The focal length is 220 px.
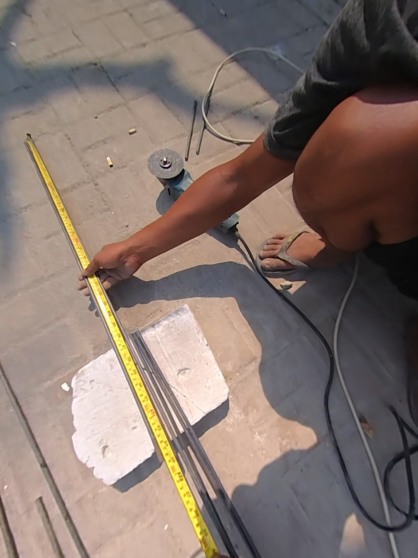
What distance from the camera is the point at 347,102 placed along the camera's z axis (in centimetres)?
18.2

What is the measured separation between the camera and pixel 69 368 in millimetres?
480

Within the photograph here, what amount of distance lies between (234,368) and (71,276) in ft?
1.467

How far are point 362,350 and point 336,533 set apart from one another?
1.153 ft

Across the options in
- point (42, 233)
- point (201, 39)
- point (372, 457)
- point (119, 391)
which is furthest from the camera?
point (201, 39)

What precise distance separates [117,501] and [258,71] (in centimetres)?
125.6

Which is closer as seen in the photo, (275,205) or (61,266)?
(61,266)

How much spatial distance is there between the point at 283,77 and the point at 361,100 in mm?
893

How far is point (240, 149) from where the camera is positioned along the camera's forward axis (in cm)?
68.3

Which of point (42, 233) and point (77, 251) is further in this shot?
point (42, 233)

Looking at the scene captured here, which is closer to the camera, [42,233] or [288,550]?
[288,550]

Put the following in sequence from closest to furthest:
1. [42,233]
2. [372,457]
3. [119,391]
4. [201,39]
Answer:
1. [119,391]
2. [372,457]
3. [42,233]
4. [201,39]

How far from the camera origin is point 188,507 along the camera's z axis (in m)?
0.334

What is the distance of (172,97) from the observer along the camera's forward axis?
0.717 metres

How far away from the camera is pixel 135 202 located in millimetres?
609

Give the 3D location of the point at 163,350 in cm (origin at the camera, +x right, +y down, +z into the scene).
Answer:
(-8.9, 13.9, 43.1)

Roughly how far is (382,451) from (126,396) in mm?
533

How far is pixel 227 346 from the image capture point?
0.504 metres

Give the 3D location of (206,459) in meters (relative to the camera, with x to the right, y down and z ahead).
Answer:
(-0.005, 0.319, 0.389)

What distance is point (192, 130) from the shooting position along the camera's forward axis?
678 mm

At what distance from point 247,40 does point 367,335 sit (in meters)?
1.130

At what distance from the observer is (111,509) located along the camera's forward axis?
0.411 meters

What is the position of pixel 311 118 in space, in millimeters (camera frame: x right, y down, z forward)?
(109, -169, 232)
